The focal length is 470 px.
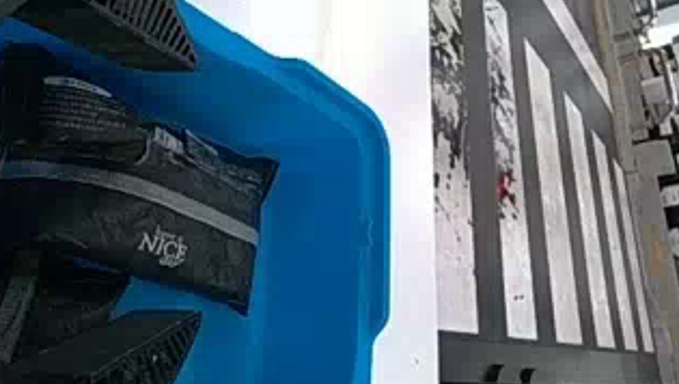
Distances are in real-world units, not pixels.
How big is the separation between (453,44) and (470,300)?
4.377ft

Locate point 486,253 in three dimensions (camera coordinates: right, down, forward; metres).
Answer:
(0.738, 0.308, 2.315)

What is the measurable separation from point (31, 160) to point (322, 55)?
0.780 ft

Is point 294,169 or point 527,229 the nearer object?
point 294,169

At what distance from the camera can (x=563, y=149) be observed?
3.74 m

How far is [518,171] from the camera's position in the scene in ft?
9.39

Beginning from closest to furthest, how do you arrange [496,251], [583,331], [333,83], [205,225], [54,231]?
[54,231]
[205,225]
[333,83]
[496,251]
[583,331]

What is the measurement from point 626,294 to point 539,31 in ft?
8.87

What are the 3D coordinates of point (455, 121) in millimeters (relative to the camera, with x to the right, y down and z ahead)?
(587, -353, 2321)

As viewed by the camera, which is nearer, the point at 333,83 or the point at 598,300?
the point at 333,83

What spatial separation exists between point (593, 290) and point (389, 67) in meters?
3.88

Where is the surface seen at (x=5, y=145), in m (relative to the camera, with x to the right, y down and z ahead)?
(-0.118, -0.017, 0.171)

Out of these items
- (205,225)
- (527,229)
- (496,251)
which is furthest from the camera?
(527,229)

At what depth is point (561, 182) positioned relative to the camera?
3.54 metres

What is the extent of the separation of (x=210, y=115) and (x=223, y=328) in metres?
0.11

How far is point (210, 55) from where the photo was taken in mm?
205

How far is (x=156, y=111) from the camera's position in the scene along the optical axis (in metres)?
0.23

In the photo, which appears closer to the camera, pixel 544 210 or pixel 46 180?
pixel 46 180

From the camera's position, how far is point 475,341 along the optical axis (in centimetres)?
206.3

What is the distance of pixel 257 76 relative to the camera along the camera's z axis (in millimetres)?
222

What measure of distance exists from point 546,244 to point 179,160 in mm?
3165

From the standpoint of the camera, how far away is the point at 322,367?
237 mm

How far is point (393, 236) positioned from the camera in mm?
390
